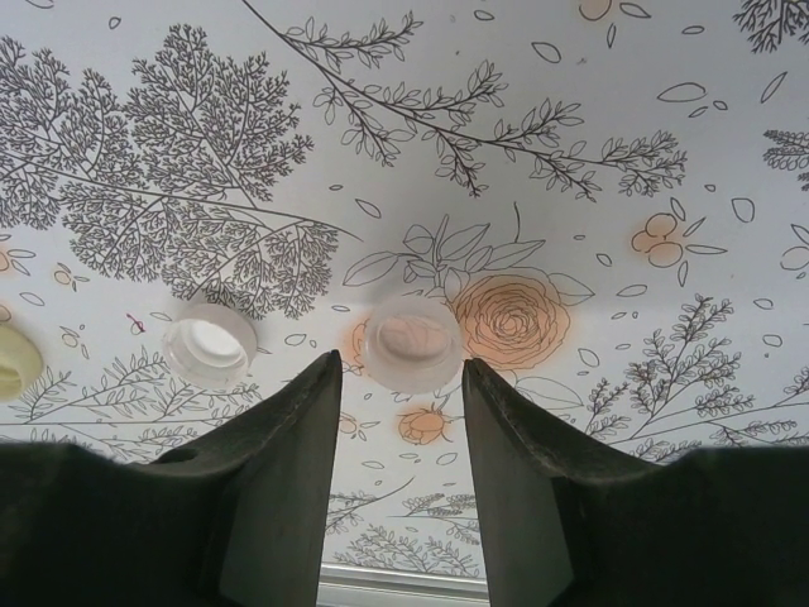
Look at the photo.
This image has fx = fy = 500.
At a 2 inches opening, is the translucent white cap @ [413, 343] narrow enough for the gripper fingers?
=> yes
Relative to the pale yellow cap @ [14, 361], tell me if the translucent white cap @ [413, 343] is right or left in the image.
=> right
